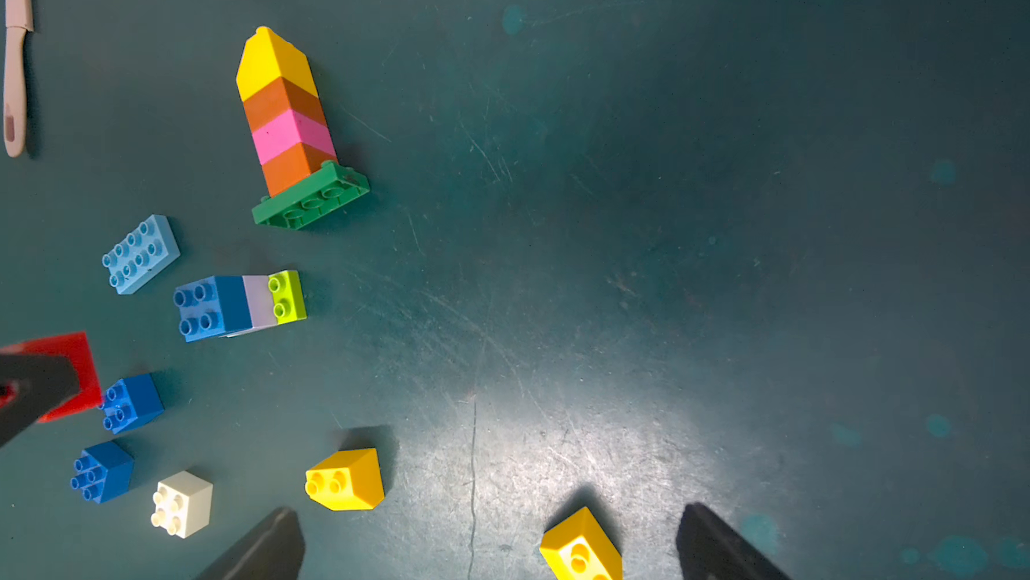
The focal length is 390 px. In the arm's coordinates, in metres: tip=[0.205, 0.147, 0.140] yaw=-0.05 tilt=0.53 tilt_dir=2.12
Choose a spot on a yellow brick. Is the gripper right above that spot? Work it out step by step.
Yellow brick: pixel (582, 562)
Where the gripper would land: (555, 399)
Gap right in the image ≈ 0.016 m
Gap up in the image ≈ -0.068 m
Image right, in the arm's axes = (cos(yaw), sin(yaw)) = (cos(-0.05), sin(-0.05)) = (0.999, -0.050)
Image up, in the arm's axes = (-sin(yaw), cos(yaw)) = (0.050, 0.999)
Move = gap right · image right + gap up · image up = 0.016 · (0.999, -0.050) + (-0.068) · (0.050, 0.999) = (0.013, -0.069) m
Target = tip + move = (0.205, 0.147) + (0.013, -0.069) = (0.218, 0.078) m
Length of the move = √(0.013² + (-0.069)²) = 0.070 m
Lined up (within 0.02 m)? 0.070 ≥ 0.02, so no
